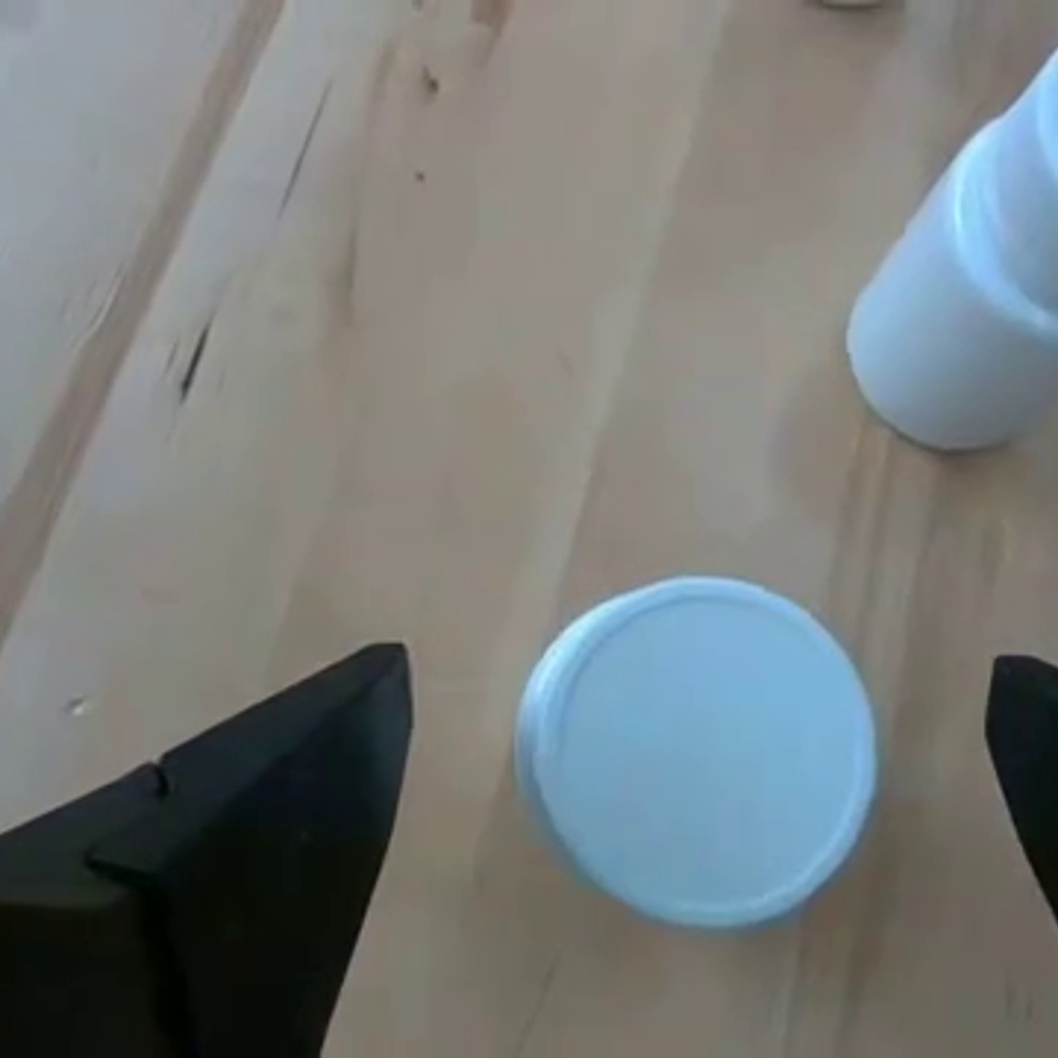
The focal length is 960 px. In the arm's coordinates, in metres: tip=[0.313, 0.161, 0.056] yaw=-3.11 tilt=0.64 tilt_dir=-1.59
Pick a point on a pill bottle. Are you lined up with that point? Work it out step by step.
Pill bottle: pixel (703, 747)
Going straight down, the gripper lands at: (717, 705)
Offset right in the picture ≈ -0.003 m
Offset up in the picture ≈ -0.006 m
Picture right, in the arm's axes = (cos(yaw), sin(yaw)) = (cos(-3.11), sin(-3.11)) = (-1.000, -0.032)
Picture up, in the arm's axes = (-sin(yaw), cos(yaw)) = (0.032, -1.000)
Move = offset right × picture right + offset up × picture up = -0.003 × (-1.000, -0.032) + (-0.006) × (0.032, -1.000) = (0.003, 0.006) m
Target = tip + move = (0.313, 0.161) + (0.003, 0.006) = (0.316, 0.167) m
Length of the move = √(0.003² + 0.006²) = 0.007 m
Lined up (within 0.02 m)? 0.007 < 0.02, so yes
